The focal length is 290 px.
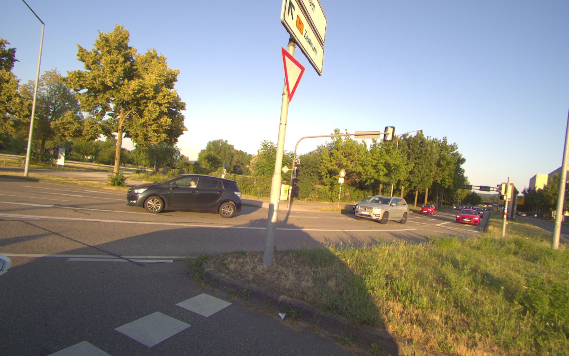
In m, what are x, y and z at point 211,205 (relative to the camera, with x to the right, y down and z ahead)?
(-2.98, 0.74, 11.65)

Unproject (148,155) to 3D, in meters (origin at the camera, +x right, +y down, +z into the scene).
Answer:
(-23.03, -4.98, 49.24)

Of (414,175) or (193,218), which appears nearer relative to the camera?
(193,218)

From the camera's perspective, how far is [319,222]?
1522cm

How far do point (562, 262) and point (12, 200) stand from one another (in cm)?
1656

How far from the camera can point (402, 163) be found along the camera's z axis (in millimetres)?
35277

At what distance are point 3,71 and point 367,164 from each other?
31557 millimetres

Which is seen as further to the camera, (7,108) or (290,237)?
(7,108)

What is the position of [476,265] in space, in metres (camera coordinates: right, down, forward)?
(4.46, 1.78, 6.82)

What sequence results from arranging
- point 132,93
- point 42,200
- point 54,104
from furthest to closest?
point 54,104
point 132,93
point 42,200

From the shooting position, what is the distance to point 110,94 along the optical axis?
18.2 m

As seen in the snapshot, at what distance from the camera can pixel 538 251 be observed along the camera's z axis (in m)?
10.4

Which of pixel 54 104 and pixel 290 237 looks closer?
pixel 290 237

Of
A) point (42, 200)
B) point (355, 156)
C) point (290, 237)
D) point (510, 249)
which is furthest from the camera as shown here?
point (355, 156)

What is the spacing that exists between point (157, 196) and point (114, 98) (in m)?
11.2

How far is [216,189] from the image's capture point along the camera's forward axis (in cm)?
1176

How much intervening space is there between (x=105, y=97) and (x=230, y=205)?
13.1 m

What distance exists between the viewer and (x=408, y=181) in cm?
4093

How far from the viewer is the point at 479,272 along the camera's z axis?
6003mm

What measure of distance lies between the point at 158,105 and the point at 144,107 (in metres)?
0.94

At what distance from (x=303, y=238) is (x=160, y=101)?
47.0 ft

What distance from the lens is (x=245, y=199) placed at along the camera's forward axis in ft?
40.3

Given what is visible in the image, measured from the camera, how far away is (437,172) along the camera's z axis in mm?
55556
